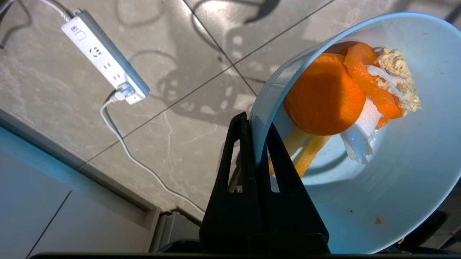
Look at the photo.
The range from the camera to the white power strip at pixel [82, 30] is 47.5 centimeters.
To fit around the white power strip at pixel [82, 30], the fingers should spread 6.4 centimeters.
